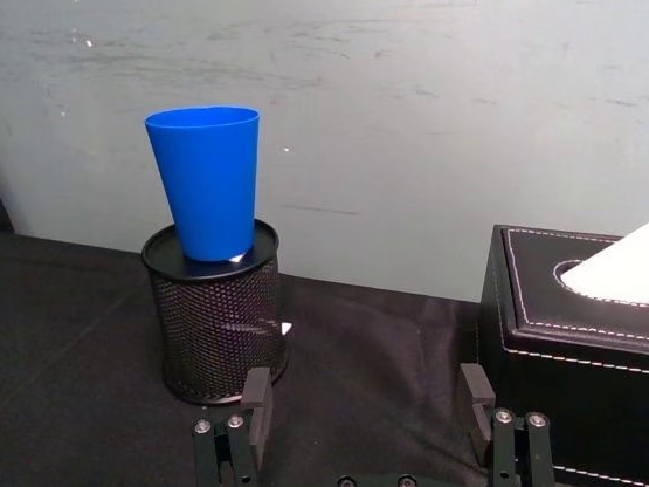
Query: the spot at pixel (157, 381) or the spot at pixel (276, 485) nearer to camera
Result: the spot at pixel (276, 485)
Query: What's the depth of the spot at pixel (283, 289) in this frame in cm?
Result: 41.6 cm
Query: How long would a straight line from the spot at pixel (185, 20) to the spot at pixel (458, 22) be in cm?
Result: 37.1 cm
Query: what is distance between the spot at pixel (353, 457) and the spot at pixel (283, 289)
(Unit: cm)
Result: 18.1 cm
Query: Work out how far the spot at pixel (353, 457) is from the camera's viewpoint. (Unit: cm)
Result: 26.2 cm
